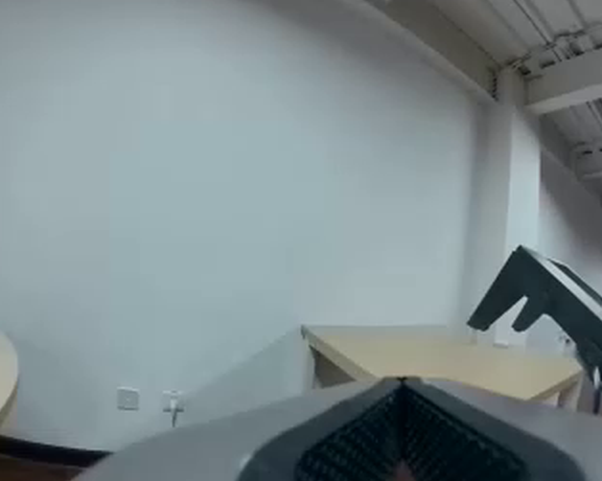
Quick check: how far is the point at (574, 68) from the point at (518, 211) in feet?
It's about 3.8 feet.
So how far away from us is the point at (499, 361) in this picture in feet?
Approximately 2.8 feet.
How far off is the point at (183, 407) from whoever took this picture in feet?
The camera is 3.7 feet from the point at (183, 407).
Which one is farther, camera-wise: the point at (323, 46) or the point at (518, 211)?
The point at (518, 211) lies farther out.
